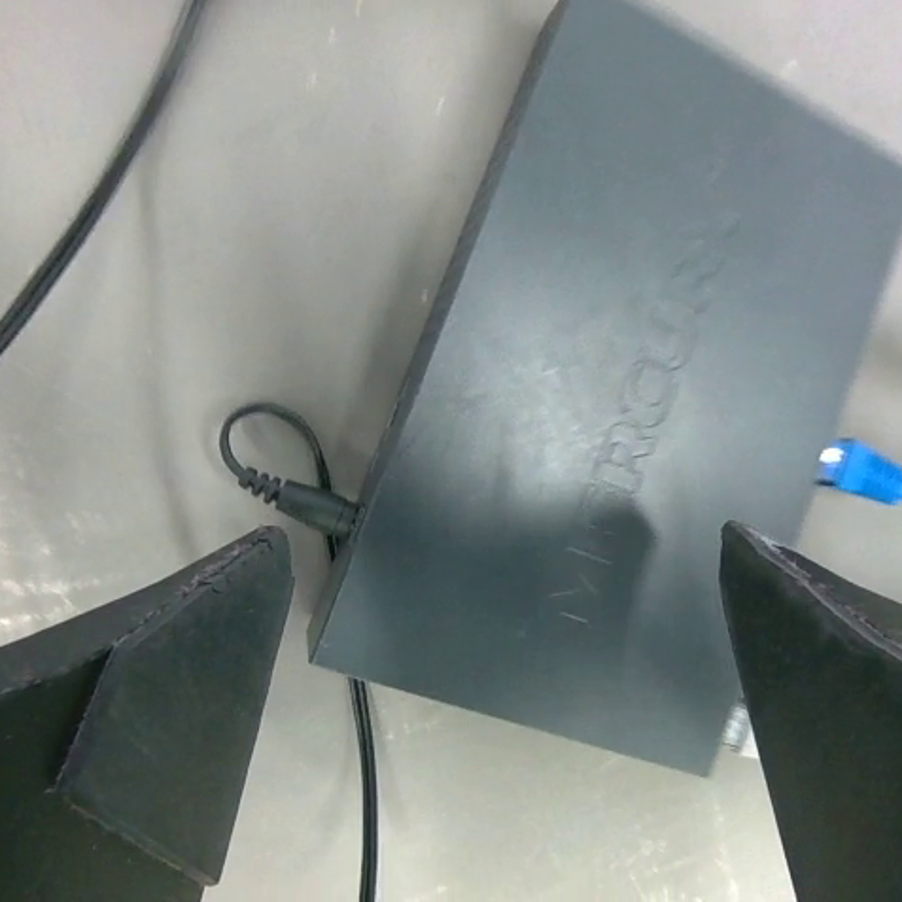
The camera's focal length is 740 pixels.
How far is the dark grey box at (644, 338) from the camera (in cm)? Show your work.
True size ≈ 15.6 cm
Edge pixels: (502, 718), (745, 70)
Size in pixels = √((745 - 502)² + (718 - 70)²) = 692 px
Distance from the camera = focal length × true size / size in pixels = 740 × 15.6 / 692 = 16.7 cm
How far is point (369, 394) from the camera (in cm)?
17.6
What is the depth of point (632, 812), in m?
0.201
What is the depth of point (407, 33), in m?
0.173
